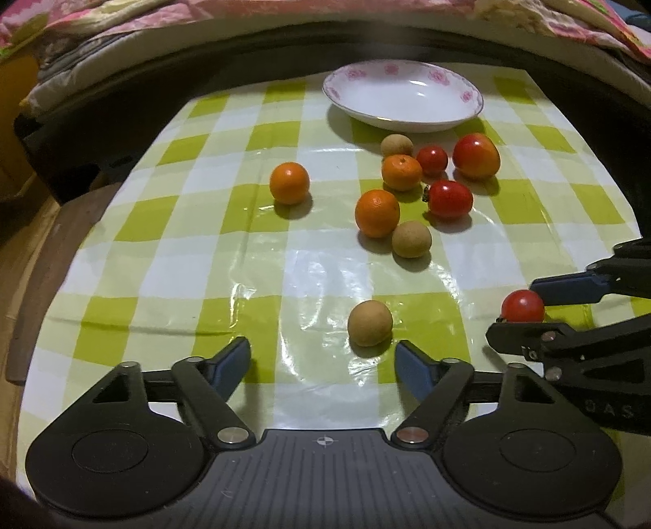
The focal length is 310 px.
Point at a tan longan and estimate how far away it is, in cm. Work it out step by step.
Position in the image: (369, 323)
Edge pixels: (368, 300), (372, 348)
Size in the image = √((372 − 368)² + (348 − 300)²) = 48 px
Real size ≈ 2.6 cm
Distance from the camera = focal length × real size / size in the image = 310 × 2.6 / 48 = 16.8 cm
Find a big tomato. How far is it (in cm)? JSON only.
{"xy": [476, 156], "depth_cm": 21.6}
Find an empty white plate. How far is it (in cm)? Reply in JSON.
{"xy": [467, 92], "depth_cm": 28.5}
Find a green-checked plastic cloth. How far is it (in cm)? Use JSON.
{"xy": [195, 252], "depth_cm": 21.7}
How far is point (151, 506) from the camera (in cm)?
3.5
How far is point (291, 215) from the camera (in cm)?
23.1
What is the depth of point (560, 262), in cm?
18.5
